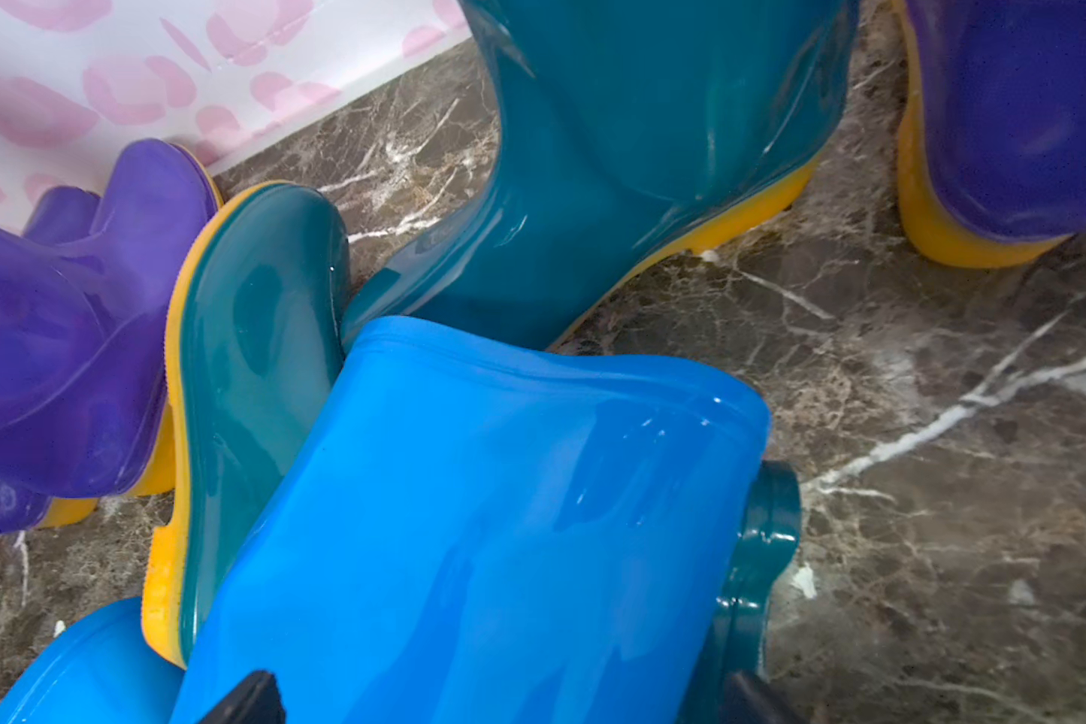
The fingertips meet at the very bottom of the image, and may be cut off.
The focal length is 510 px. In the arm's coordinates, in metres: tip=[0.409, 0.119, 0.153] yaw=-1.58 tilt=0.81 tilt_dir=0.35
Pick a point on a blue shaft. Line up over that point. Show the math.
Blue shaft: pixel (482, 505)
Where the gripper would land: (541, 670)
Gap right in the image ≈ -0.022 m
Gap up in the image ≈ 0.039 m
Image right, in the arm's axes = (cos(yaw), sin(yaw)) = (cos(-1.58), sin(-1.58)) = (-0.009, -1.000)
Image up, in the arm's axes = (-sin(yaw), cos(yaw)) = (1.000, -0.009)
Move = gap right · image right + gap up · image up = -0.022 · (-0.009, -1.000) + 0.039 · (1.000, -0.009) = (0.039, 0.022) m
New position = tip + move = (0.409, 0.119) + (0.039, 0.022) = (0.448, 0.141) m
Distance to move = √(0.039² + 0.022²) = 0.045 m
Already lined up (within 0.02 m)? 0.045 ≥ 0.02, so no
